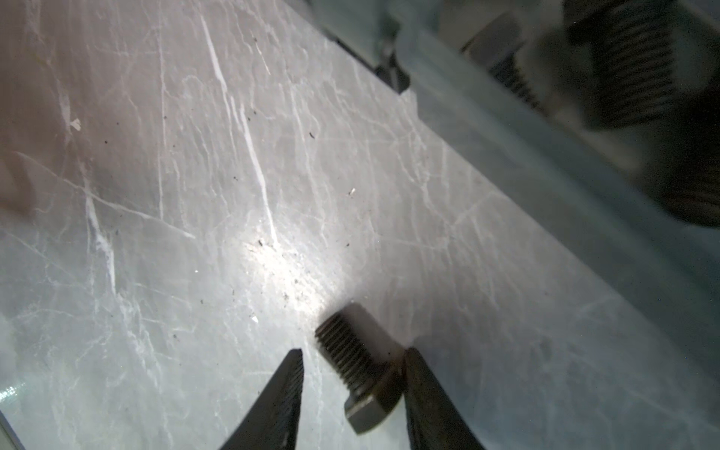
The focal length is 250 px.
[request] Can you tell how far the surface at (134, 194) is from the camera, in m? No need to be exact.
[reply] 0.13 m.
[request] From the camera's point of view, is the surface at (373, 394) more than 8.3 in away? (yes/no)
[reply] No.
